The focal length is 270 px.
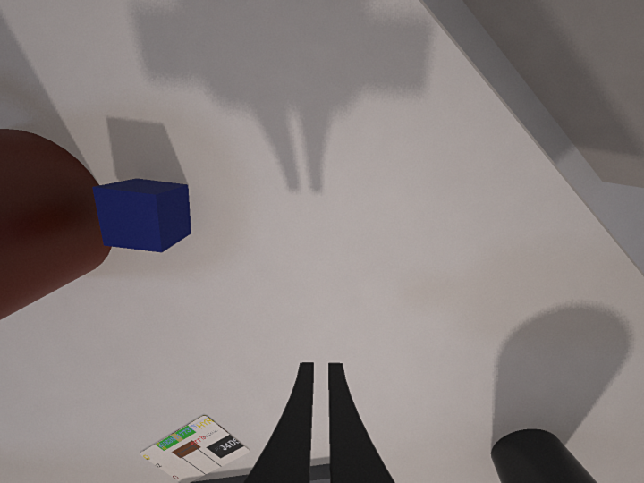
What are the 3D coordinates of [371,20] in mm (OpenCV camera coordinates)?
(22, -98, 119)

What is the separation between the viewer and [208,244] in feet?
0.528

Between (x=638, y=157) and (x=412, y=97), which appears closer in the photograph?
(x=412, y=97)

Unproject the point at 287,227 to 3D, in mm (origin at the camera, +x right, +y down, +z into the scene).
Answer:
(-20, -8, 155)

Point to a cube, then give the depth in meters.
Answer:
(143,214), 0.125 meters

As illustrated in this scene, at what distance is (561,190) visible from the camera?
141 millimetres

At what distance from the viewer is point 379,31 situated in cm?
12.0

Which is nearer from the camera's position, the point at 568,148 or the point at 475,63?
the point at 475,63

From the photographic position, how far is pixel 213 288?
0.172 metres

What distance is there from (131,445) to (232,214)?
23.9 cm

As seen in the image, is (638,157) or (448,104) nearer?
(448,104)

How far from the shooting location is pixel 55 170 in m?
0.132

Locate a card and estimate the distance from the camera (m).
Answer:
(195,450), 0.230 m

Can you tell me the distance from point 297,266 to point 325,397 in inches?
4.38

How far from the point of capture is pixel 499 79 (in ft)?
2.195

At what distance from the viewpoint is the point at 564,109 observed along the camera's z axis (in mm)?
641

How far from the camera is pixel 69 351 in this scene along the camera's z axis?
19.7 cm

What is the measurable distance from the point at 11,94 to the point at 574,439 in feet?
1.399

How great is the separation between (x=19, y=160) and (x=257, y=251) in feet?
0.373
